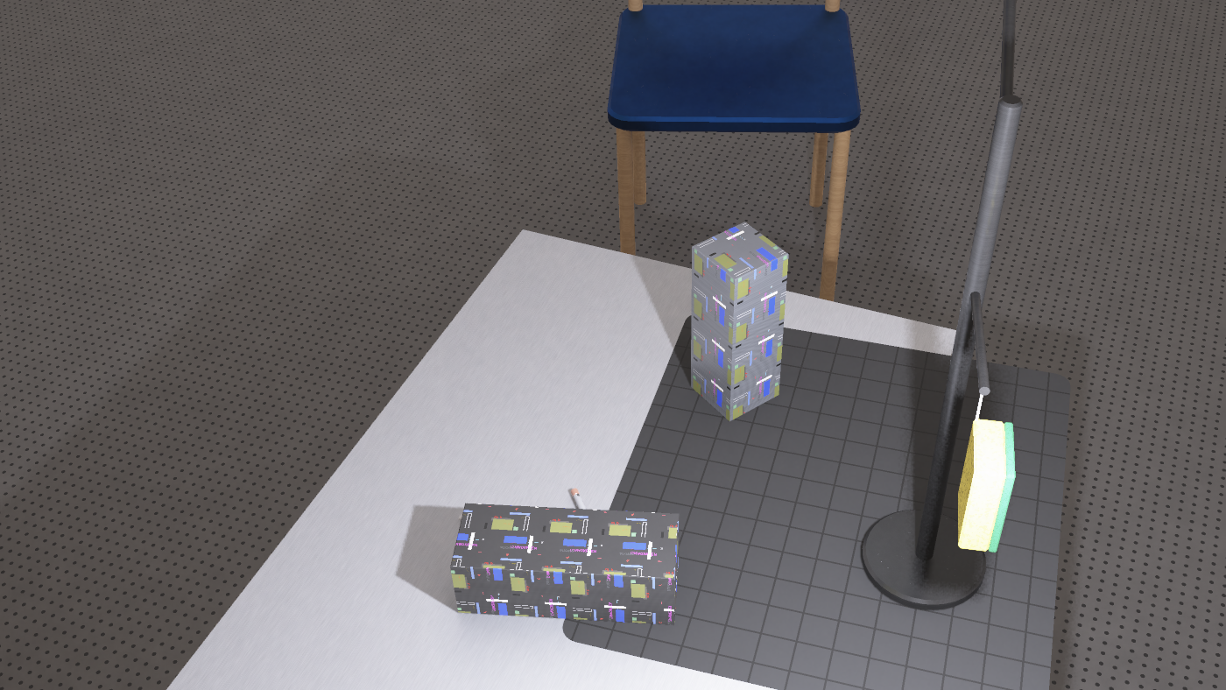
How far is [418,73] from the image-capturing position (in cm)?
333.2

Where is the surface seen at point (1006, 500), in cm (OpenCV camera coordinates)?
(28.1, 11.1, 94.5)

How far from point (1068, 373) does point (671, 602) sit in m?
1.464

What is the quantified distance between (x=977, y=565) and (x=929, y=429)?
0.197 meters

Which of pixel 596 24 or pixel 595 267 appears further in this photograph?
pixel 596 24

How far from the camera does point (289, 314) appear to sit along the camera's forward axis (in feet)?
8.665

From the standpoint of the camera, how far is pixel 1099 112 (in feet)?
10.159

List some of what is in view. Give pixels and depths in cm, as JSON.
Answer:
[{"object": "box", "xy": [567, 563], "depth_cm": 121.3}]

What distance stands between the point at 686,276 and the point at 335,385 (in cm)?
105.8

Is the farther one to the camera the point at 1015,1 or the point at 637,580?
the point at 637,580

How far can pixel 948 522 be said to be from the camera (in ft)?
4.286

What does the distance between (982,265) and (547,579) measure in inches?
18.88

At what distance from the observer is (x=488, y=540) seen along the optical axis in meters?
1.236

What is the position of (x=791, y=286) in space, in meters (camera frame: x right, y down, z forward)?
(0.357, -0.117, 2.655)

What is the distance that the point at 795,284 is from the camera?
2661mm

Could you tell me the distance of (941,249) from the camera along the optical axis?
2728 millimetres

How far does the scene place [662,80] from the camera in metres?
2.379

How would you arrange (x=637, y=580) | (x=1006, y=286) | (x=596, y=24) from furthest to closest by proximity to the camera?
(x=596, y=24) → (x=1006, y=286) → (x=637, y=580)
